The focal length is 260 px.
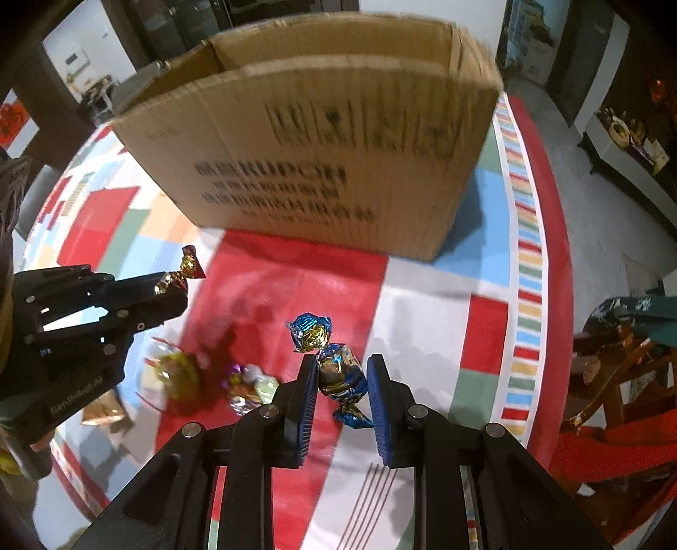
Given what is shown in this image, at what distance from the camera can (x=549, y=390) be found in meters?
0.155

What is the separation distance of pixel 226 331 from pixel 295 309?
63 millimetres

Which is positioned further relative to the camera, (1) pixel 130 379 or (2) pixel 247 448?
(1) pixel 130 379

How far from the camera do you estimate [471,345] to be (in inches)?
7.06

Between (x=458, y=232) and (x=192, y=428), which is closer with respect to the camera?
(x=192, y=428)

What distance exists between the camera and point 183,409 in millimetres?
180

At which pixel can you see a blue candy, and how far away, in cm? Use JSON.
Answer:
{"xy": [339, 375], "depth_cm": 11.1}

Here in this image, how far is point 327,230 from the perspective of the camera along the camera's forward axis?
7.43 inches

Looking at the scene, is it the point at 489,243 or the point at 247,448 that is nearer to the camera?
the point at 247,448

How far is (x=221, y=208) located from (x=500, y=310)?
24.3 cm

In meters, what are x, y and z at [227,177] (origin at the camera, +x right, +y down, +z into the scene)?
(-0.075, -0.075, 0.147)

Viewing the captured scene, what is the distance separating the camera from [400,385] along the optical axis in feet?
0.322

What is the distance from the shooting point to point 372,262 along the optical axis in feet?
0.686

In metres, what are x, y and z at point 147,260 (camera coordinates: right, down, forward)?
(-0.225, -0.035, 0.238)

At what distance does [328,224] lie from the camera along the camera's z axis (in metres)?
0.181

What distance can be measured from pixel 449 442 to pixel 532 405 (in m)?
0.160

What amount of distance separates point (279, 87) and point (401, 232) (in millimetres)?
117

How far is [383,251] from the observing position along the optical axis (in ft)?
0.656
